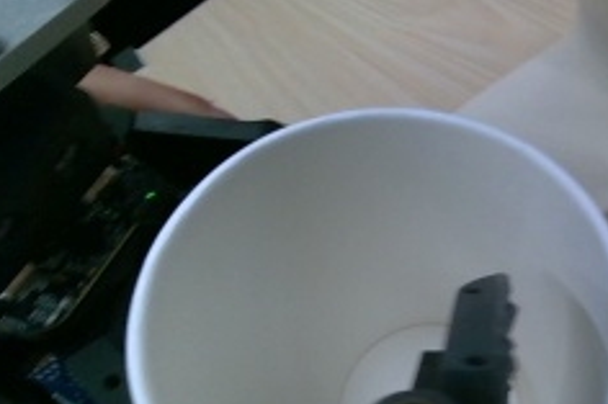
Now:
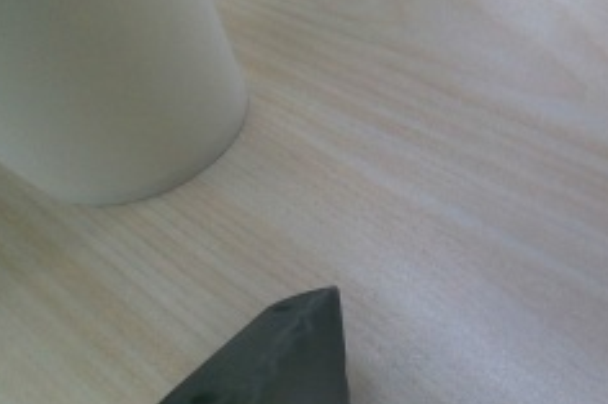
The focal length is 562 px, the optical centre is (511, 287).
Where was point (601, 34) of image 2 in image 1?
out of view
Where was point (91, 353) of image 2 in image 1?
out of view
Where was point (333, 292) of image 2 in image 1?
on the gripper
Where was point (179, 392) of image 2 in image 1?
on the gripper
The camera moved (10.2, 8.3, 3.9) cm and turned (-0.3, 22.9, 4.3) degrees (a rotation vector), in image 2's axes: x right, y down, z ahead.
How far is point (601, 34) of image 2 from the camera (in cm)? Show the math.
Same point in image 1: out of view, so can't triangulate
Depth by eye ≈ 15.7 cm
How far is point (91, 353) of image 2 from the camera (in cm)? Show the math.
Same point in image 1: out of view, so can't triangulate
Depth by eye ≈ 11.0 cm
